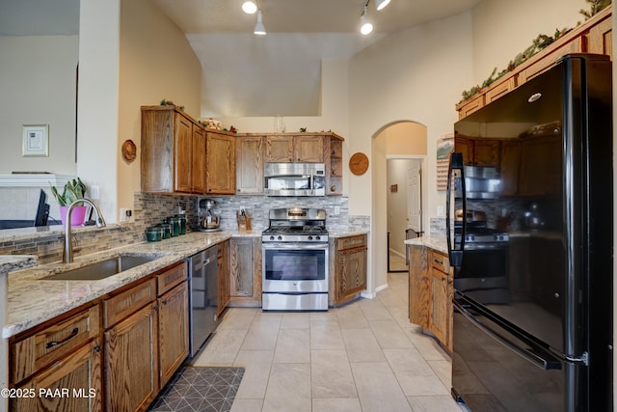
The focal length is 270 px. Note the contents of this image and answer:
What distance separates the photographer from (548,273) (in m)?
1.04

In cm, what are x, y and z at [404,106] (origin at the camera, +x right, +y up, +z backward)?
(122, 126, -342)

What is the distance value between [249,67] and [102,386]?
418cm

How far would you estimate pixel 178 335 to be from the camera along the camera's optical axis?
1.99 m

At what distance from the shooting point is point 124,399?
54.1 inches

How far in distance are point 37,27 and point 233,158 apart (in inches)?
91.3

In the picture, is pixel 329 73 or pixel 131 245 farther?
pixel 329 73

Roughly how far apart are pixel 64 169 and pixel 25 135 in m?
0.52

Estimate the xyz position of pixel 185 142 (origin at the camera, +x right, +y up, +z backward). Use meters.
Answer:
(-1.29, 0.67, -2.82)

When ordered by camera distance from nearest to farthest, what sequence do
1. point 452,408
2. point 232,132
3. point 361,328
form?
point 452,408 → point 361,328 → point 232,132

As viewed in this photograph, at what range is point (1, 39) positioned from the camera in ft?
9.31

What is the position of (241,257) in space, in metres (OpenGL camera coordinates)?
(-0.83, -0.63, -3.32)

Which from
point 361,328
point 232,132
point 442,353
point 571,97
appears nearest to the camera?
point 571,97

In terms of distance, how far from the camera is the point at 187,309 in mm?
2139

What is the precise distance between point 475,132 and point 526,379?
1.21 metres

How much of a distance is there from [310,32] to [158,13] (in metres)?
1.73

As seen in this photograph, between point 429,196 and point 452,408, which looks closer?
point 452,408

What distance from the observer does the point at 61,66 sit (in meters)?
2.84

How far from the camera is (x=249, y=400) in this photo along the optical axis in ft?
5.83

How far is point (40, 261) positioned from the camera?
65.1 inches

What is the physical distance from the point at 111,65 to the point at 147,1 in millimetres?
992

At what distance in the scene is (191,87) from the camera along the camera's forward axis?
371 centimetres

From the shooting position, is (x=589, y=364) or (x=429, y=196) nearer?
(x=589, y=364)
